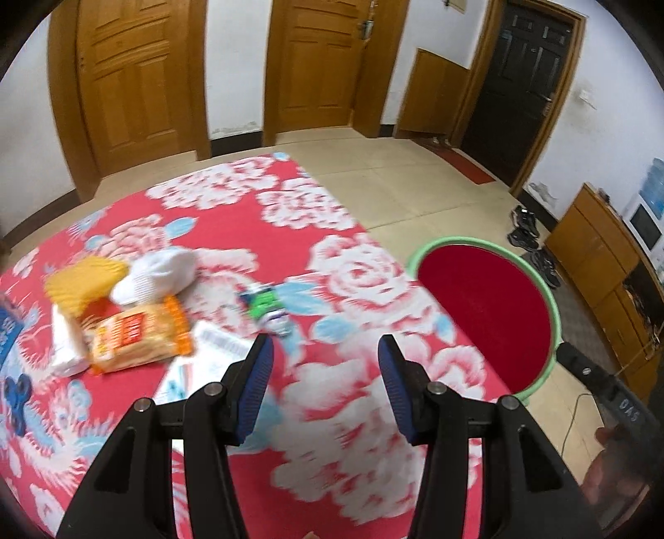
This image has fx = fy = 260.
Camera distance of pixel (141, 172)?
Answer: 125.7 cm
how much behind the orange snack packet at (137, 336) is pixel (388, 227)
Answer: 103.5 cm
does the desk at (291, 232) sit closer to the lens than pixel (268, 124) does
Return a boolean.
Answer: true
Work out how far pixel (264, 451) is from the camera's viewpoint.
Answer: 13.0 cm
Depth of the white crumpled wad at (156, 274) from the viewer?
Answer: 14.8 cm
